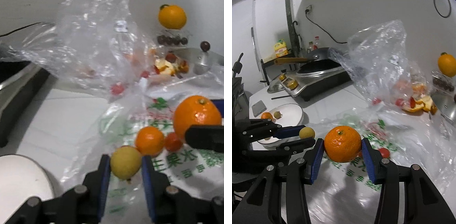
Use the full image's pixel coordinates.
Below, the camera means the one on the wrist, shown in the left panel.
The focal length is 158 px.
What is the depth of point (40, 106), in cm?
33.5
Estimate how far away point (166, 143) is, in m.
0.210
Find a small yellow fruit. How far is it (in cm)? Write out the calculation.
Location: (125, 166)
Edges: (113, 174), (137, 150)
Size in the image = √((137 − 113)² + (174 − 150)²) = 34 px
Actual size ≈ 2.6 cm
Depth = focal length × actual size ÷ size in the image = 158 × 2.6 ÷ 34 = 12.1 cm
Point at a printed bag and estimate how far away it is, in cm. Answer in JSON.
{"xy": [180, 160], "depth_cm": 20.4}
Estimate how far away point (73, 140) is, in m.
0.246
